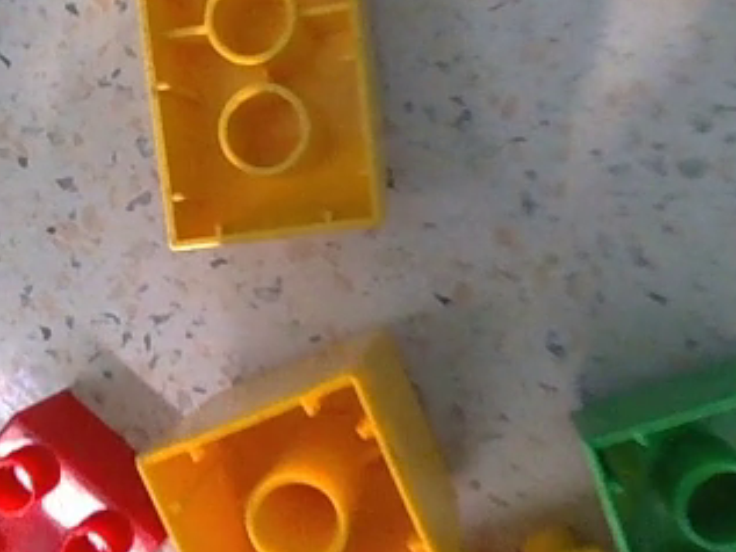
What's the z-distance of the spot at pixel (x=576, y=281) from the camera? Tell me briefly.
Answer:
About 15.0 cm.
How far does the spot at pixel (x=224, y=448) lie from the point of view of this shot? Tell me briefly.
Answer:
It's 12.1 cm away.
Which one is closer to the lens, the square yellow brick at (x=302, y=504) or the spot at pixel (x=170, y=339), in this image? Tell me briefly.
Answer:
The square yellow brick at (x=302, y=504), it seems.
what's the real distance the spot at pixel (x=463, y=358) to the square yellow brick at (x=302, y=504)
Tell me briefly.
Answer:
They're about 4.4 cm apart.
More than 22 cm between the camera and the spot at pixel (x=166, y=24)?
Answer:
no
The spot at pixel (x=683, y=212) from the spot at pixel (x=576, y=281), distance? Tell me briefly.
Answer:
Roughly 2.0 cm in a straight line.
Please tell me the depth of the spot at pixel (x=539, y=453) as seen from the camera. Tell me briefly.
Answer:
It's roughly 15.3 cm from the lens.
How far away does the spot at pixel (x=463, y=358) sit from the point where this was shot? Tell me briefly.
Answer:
About 15.3 cm from the camera.
